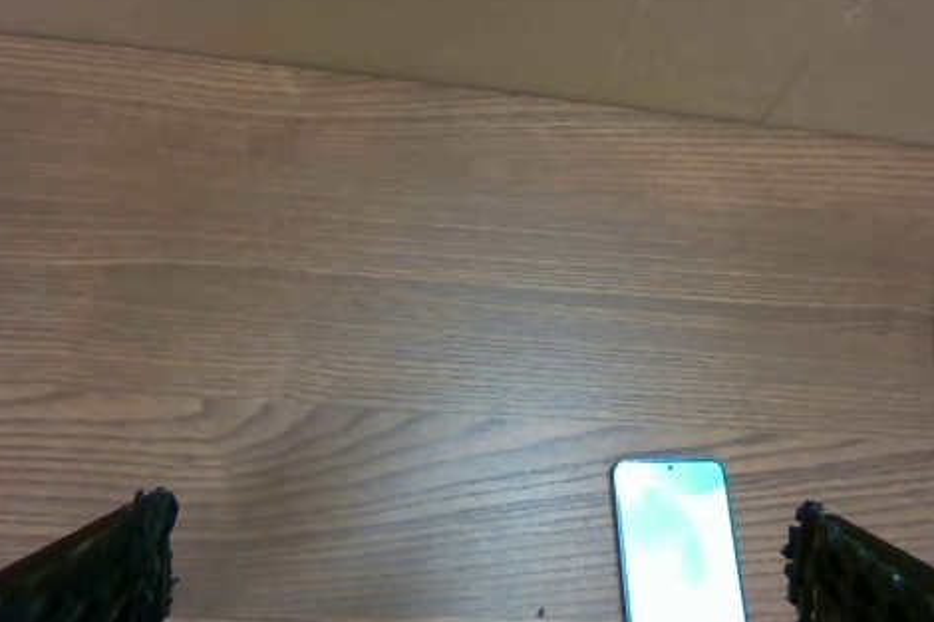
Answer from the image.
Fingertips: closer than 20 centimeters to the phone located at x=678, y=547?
no
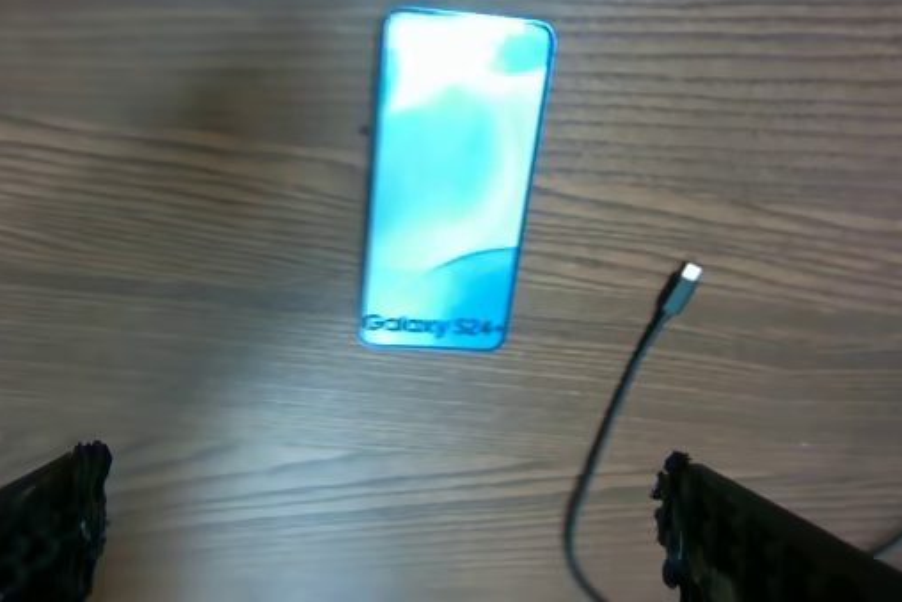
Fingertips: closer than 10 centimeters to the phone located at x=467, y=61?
no
